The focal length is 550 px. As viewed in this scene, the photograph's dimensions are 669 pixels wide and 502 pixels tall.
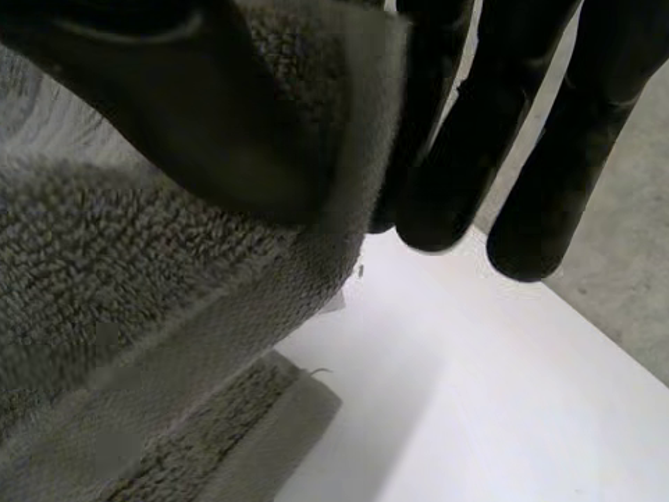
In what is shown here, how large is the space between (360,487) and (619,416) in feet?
0.890

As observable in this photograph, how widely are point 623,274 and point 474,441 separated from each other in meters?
0.332

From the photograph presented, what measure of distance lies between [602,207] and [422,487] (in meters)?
0.383

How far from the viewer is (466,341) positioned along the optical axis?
32.4cm

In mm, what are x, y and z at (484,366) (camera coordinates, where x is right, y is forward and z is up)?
(87, 311, -67)

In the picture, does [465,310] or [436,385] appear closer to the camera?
[436,385]

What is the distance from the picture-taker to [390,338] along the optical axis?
276 millimetres

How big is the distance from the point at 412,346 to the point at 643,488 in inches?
6.69

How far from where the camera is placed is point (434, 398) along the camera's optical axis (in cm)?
25.5

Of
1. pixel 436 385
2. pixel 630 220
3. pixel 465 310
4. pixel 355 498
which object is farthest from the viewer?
pixel 630 220

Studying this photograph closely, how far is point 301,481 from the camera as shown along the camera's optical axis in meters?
0.175

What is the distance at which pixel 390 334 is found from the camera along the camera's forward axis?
27.9cm

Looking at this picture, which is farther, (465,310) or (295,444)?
(465,310)

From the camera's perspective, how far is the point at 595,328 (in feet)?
1.677

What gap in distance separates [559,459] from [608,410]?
0.382 ft

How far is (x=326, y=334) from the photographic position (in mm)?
249

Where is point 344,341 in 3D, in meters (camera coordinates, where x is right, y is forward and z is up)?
(0.005, 0.253, -0.042)

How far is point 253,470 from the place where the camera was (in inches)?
6.59

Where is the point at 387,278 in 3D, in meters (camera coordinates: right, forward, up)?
(0.032, 0.330, -0.017)

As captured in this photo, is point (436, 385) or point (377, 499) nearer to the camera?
point (377, 499)

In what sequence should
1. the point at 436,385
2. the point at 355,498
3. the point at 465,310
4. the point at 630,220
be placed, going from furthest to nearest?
the point at 630,220, the point at 465,310, the point at 436,385, the point at 355,498

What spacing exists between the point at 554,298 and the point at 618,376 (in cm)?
9.4

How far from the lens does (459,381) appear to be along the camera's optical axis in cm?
28.1
